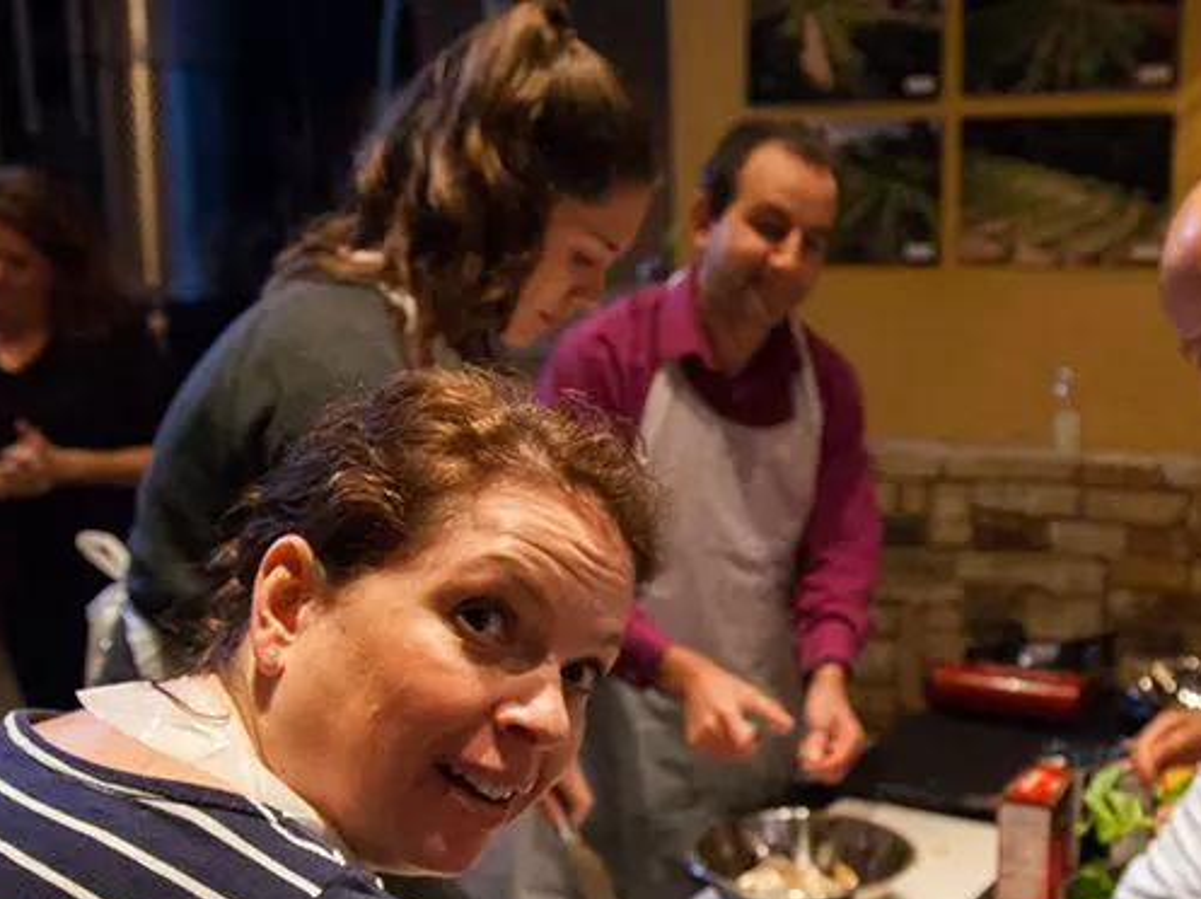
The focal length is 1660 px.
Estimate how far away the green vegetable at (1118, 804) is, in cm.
227.0
